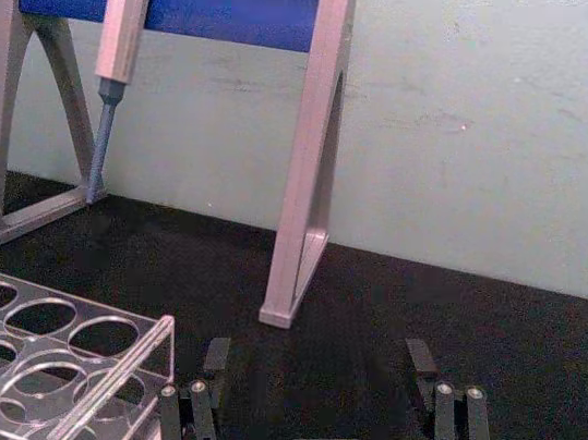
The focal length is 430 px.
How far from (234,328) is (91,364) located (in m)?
0.156

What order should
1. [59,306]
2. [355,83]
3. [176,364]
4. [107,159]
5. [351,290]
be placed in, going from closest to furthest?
1. [176,364]
2. [59,306]
3. [351,290]
4. [355,83]
5. [107,159]

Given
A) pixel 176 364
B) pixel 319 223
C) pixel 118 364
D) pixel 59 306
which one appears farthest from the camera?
pixel 319 223

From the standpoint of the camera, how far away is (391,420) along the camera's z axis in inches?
10.55

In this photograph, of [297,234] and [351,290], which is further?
[351,290]

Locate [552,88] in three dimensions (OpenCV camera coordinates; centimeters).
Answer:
(24.0, -12.2, 39.2)

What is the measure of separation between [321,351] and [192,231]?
0.723 ft

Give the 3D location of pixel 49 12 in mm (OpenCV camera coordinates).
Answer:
(-204, -174, 356)

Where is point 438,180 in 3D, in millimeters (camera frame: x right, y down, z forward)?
(150, -42, 445)

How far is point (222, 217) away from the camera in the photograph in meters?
0.522

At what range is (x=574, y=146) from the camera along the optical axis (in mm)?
405

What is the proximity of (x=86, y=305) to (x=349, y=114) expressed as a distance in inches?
12.47

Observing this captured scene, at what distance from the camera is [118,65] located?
0.319 meters

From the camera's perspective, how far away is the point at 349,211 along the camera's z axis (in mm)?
478

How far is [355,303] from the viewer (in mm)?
383

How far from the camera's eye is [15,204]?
487 mm

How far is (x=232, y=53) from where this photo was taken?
1.489 feet

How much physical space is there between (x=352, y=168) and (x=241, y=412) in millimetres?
281

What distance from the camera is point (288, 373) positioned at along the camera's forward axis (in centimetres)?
29.5

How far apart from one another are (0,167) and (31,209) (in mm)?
74

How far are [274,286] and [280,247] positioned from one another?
0.032 meters

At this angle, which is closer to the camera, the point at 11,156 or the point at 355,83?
the point at 355,83
